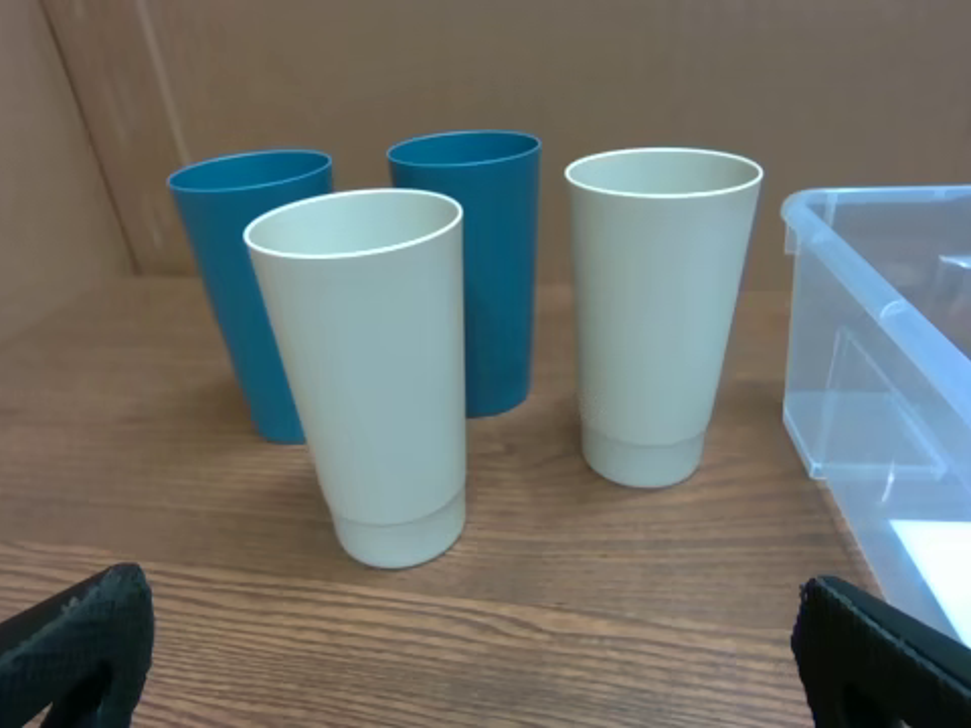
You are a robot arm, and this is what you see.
How do I reposition the tool tip sideways and up or down so it's aimed at the blue cup at (488, 193), in centimetres?
right by 0.5 cm, up by 0.0 cm
How far is the container at (955, 395) from the end of the gripper fingers, in centimetres?
16.5 cm
How much further along its pointing direction must the tool tip go to reach the level of the blue cup at (488, 193), in centimetres?
28.9 cm
